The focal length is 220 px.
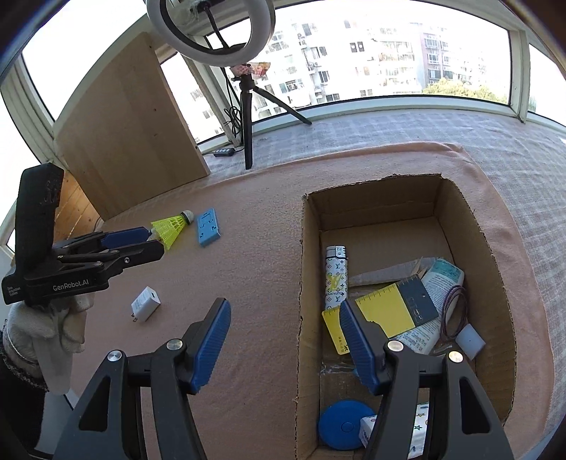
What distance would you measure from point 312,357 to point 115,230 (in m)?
0.677

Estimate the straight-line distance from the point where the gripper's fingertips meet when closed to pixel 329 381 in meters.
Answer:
0.105

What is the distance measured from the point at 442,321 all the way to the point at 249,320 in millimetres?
200

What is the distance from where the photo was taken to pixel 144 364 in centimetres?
6.2

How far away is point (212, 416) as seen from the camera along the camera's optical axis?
180mm

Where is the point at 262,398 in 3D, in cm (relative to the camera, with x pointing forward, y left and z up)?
(18.3, 2.2, -15.5)

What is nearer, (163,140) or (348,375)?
(348,375)

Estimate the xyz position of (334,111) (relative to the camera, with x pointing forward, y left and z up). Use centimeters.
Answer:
(45.1, -12.4, 32.7)

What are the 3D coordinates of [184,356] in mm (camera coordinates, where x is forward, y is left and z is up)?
(68, 37, -42)

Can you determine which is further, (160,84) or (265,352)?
(160,84)

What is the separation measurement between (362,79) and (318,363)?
58.4 centimetres

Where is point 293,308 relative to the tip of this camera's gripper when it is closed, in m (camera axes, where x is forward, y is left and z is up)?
(0.102, -0.009, -0.032)

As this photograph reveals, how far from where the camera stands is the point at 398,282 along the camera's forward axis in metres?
0.182

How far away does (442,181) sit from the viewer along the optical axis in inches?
7.29

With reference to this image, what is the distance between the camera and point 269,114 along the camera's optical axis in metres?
0.505

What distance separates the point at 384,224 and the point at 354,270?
0.234 feet

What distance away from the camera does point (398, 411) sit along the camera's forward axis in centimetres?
4.1

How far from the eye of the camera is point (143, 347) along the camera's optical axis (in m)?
0.261

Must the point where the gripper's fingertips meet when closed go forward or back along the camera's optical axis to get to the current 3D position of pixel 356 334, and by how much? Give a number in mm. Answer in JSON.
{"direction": "back", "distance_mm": 45}

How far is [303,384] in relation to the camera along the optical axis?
5.33 inches

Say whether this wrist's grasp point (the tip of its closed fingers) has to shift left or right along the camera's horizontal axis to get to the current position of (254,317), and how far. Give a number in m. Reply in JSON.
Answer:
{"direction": "left", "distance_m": 0.035}

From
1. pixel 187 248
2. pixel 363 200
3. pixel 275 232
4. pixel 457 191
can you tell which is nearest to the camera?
pixel 457 191

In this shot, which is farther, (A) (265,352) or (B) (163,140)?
(B) (163,140)

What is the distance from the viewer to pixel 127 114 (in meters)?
0.352

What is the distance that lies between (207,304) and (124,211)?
560 mm

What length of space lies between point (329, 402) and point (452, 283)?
15.7 centimetres

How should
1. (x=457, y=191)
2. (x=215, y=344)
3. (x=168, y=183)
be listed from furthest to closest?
(x=168, y=183), (x=457, y=191), (x=215, y=344)
